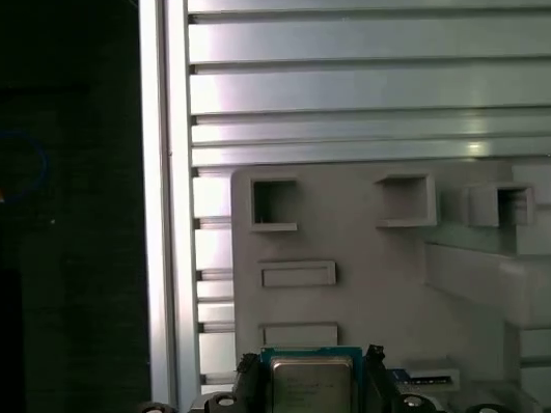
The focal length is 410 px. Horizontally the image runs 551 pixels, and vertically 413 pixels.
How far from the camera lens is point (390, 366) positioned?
309 mm

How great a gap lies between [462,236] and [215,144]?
0.203m

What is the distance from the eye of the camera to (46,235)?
1180mm

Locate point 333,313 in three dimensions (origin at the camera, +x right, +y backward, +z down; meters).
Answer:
(0.044, -0.310, 0.081)

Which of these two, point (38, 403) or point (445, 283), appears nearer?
point (445, 283)

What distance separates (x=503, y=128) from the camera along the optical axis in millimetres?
320

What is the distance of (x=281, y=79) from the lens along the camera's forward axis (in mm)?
322

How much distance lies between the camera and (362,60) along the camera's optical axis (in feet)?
1.058

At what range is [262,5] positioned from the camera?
324 mm

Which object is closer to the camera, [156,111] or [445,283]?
[445,283]

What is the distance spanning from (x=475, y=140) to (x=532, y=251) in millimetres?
99

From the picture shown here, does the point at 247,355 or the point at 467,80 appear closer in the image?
the point at 247,355

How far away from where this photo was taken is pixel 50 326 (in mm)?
1170

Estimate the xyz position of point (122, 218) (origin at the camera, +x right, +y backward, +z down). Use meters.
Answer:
(-0.433, -1.179, 0.034)

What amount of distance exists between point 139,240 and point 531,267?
3.680ft

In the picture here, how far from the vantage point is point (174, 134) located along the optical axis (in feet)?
1.055

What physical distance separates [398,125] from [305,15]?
0.375 feet

